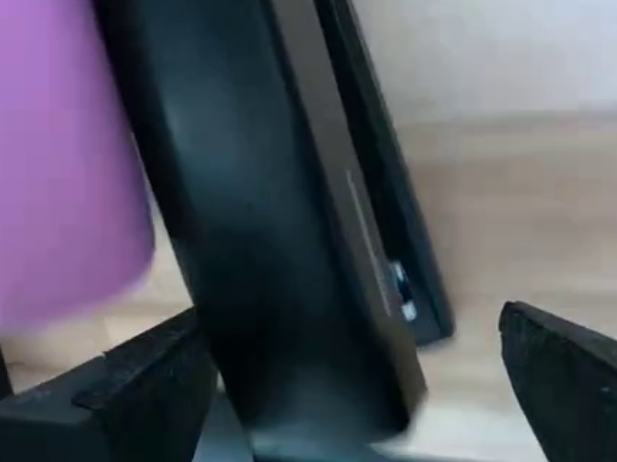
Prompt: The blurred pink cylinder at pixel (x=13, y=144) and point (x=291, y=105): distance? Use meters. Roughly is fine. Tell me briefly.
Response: Straight line: 0.04 meters.

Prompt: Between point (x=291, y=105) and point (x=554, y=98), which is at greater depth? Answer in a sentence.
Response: Point (x=554, y=98) is the farther one.

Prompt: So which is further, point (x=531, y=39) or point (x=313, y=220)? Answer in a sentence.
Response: I'd go with point (x=531, y=39).

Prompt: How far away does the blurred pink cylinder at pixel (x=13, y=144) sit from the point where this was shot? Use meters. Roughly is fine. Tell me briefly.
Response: 0.07 meters.

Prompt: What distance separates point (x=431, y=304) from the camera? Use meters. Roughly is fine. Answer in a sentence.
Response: That's 0.12 meters.

